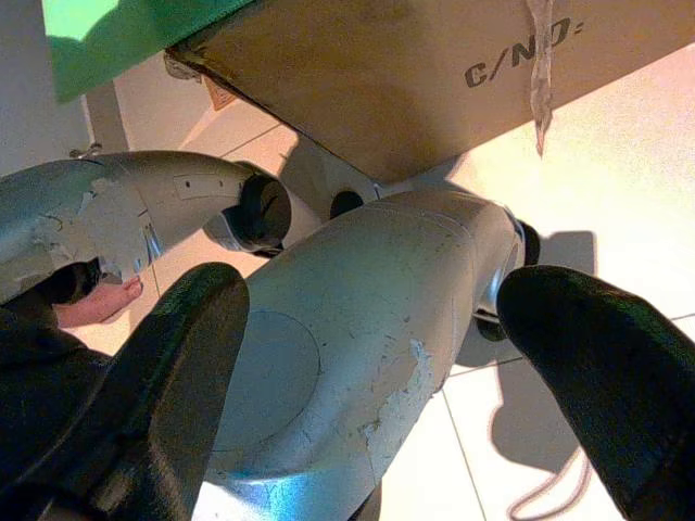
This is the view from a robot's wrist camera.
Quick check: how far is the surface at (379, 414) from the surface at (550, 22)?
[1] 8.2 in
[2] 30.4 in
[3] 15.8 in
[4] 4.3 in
3
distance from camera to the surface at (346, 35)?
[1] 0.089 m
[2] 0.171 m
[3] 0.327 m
3
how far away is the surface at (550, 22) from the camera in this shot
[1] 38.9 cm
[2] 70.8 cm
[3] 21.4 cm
1
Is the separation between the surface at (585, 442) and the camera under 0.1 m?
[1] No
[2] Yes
2
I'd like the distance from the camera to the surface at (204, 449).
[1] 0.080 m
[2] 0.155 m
1
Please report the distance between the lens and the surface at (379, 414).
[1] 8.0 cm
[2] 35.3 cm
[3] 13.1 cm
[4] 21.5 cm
3
